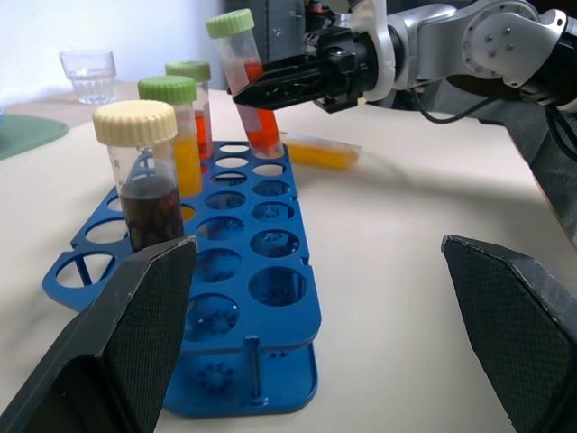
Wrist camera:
Prompt: Looking at this photo, what's the depth of the loose yellow test tube at (317, 154)?
Response: about 42.0 centimetres

Prompt: Give the depth of the spot at (318, 363) relative to the camera.
Response: about 19.0 centimetres

Prompt: How far off is the spot at (544, 289) from whoever took this picture?
Response: about 6.6 centimetres

